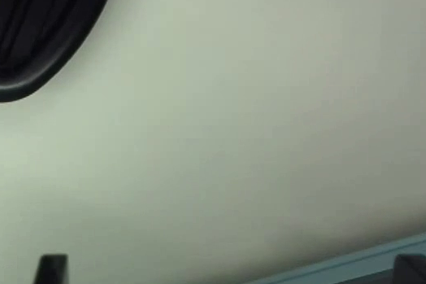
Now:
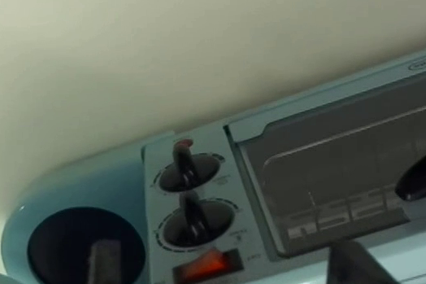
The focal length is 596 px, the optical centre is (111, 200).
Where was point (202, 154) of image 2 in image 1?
out of view
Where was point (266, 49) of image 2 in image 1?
[293, 208]
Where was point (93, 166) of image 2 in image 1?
out of view
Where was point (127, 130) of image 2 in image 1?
out of view
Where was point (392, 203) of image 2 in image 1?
out of view
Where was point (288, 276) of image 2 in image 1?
out of view
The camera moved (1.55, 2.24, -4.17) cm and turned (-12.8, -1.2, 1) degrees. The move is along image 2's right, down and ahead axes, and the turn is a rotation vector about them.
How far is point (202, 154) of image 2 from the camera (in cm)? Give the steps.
Match in image 1: out of view, so can't triangulate
Depth ≈ 35.4 cm
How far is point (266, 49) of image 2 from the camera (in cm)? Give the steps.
Match in image 1: (293, 208)
Lens distortion: small
Without the rotation = (293, 208) rotated by (12.8, 1.2, -1) degrees = (310, 69)
Shift in x = 310 - 266 = 44 px
Pixels from centre = 310 - 111 = 199 px
Depth = (focal length * move right - pixels from centre * move ahead) / shift = (596 * 1.55 - 199 * (-4.17)) / 44 = (923.8 - (-829.83)) / 44 = 1753.63 / 44 = 39.9 cm
